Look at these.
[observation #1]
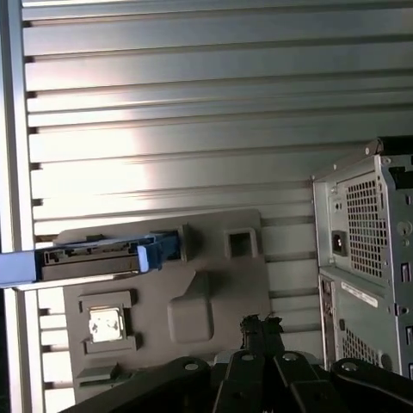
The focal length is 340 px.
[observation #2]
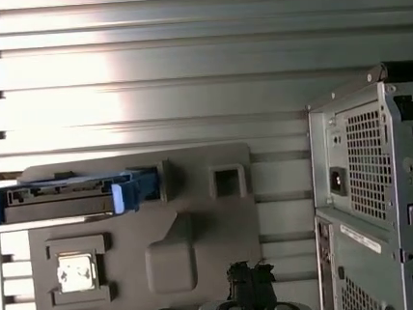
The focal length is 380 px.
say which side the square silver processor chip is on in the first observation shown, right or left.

left

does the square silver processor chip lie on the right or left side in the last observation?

left

